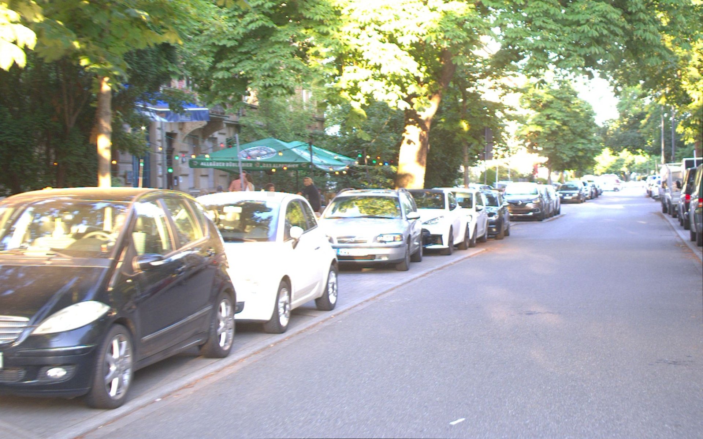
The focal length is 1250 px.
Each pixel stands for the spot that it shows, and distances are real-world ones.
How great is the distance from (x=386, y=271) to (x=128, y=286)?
1198cm

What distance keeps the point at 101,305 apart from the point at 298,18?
22.8 metres

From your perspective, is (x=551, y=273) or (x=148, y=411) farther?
(x=551, y=273)

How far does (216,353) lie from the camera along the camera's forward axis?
38.0 feet

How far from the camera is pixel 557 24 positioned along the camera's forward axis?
3065cm

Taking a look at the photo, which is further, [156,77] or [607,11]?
[607,11]

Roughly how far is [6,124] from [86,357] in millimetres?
12571

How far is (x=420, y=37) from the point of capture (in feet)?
94.0

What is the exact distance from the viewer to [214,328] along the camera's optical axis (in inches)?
439

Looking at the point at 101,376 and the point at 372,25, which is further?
the point at 372,25

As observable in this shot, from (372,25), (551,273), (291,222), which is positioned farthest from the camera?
(372,25)

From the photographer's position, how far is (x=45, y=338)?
874 cm

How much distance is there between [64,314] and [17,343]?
0.37 meters

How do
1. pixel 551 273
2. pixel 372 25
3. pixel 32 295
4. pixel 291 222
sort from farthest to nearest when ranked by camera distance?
pixel 372 25, pixel 551 273, pixel 291 222, pixel 32 295

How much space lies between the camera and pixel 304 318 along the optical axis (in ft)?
47.0

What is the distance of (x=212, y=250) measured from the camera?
1094cm

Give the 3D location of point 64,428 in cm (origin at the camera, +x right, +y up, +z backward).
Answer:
(-187, -140, -827)

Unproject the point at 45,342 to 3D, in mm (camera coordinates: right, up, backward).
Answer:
(-2097, -875, -8675)

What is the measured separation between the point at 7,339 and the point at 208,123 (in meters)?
36.9

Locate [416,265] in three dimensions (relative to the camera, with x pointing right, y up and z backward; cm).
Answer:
(119, -89, -2228)

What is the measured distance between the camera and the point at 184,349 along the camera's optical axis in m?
10.7

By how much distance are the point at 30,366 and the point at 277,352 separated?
3377mm

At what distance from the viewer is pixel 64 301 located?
8.92 meters
